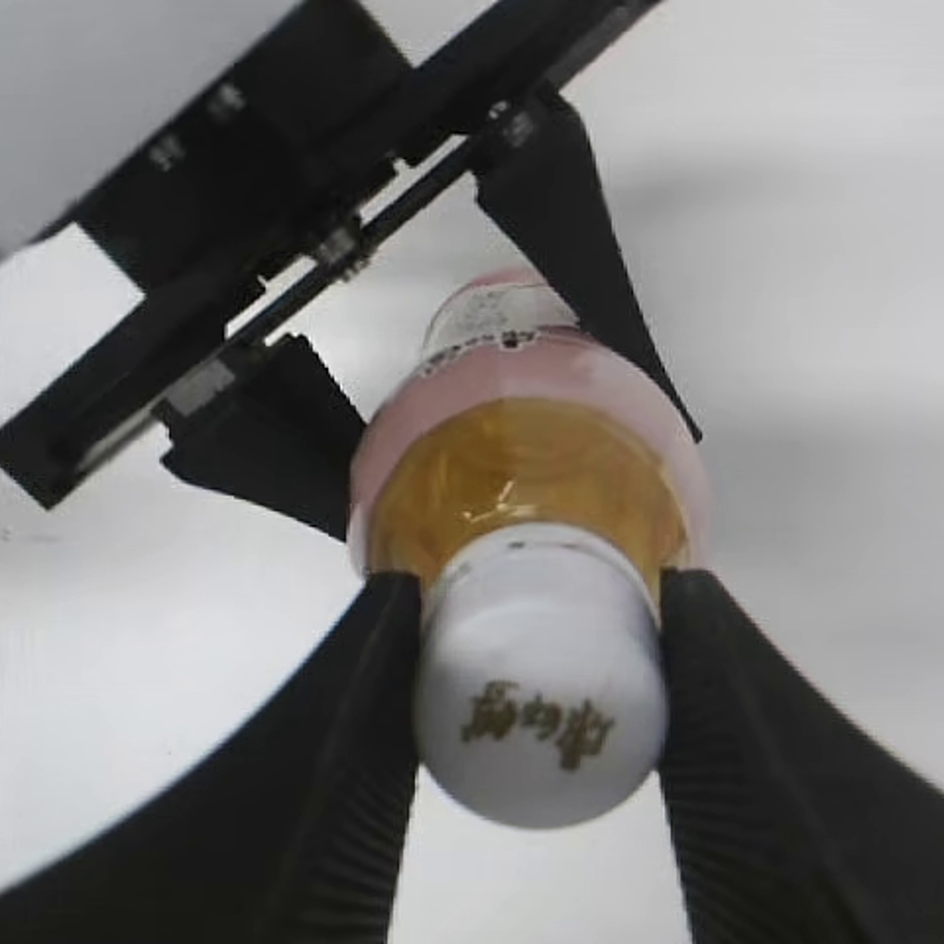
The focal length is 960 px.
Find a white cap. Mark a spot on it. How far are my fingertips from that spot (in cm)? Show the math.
Where the fingertips would meet: at (543, 639), depth ≈ 12.1 cm
White cap: at (541, 699), depth ≈ 10.4 cm
Ahead = object depth − fingertip depth = 10.4 − 12.1 = -1.7 cm
Right of the fingertips ≈ 0.0 cm
Down from the fingertips ≈ 0.3 cm
Straight-line distance = √(ahead² + right² + down²) = √((-1.7)² + 0.0² + 0.3²) = 1.7 cm
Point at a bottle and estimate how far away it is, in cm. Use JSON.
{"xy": [530, 476], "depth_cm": 13.0}
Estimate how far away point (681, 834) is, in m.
0.10
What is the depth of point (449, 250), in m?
0.34
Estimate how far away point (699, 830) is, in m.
0.10
